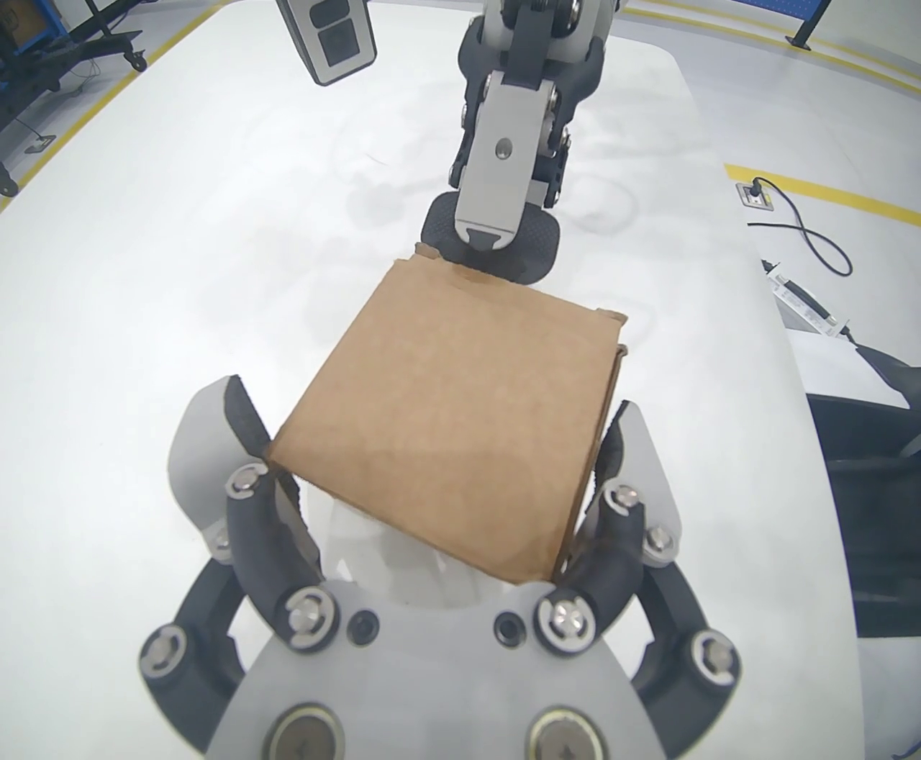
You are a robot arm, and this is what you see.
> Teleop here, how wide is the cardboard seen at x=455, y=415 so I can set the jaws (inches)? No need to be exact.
around 3 in
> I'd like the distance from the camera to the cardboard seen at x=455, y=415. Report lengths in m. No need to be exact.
around 0.10 m
